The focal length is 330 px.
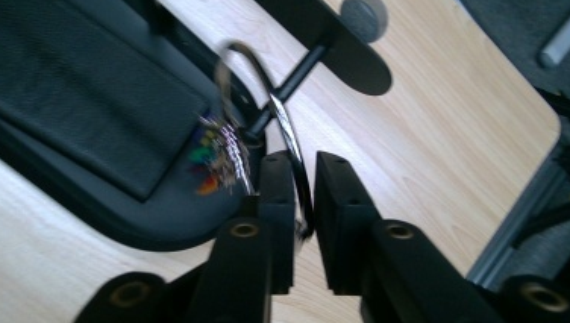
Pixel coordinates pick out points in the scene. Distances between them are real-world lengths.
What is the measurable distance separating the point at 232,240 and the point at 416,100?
305 mm

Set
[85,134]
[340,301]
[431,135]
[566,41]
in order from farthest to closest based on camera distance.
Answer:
1. [566,41]
2. [431,135]
3. [340,301]
4. [85,134]

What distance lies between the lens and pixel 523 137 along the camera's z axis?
1.187 feet

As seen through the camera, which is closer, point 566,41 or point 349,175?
point 349,175

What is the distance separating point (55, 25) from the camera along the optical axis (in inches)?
9.66

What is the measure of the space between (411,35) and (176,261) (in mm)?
303

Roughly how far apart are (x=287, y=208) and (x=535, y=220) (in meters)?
1.411

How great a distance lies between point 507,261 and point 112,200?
1.340 m

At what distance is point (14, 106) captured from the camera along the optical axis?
231 mm

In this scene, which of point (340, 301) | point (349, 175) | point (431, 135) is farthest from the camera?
point (431, 135)

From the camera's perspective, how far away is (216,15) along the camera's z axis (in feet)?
0.918

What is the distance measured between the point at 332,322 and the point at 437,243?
131mm

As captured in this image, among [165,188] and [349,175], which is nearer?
[349,175]

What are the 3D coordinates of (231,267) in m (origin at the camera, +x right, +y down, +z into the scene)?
(-0.010, 0.020, 0.060)

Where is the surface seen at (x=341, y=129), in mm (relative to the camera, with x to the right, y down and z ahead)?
(52, -29, 308)

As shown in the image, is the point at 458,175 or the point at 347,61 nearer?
the point at 347,61

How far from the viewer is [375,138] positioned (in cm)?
31.7

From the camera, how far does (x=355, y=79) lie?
0.118 m

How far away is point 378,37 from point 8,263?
0.364 meters

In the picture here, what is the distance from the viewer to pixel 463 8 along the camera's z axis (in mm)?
344

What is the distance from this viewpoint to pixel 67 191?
24.8 cm

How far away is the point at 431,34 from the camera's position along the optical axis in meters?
0.333

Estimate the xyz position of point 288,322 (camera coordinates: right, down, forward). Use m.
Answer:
(0.003, 0.145, 0.293)
